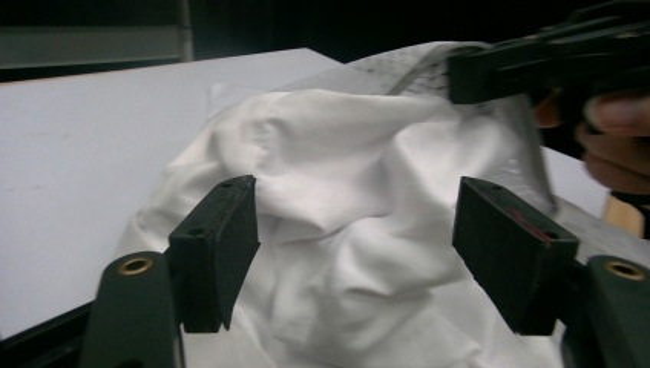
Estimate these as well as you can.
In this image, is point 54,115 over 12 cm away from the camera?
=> Yep
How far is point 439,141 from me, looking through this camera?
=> Approximately 16.1 cm
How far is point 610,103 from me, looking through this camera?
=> Approximately 14.4 cm
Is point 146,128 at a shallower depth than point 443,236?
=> Nope
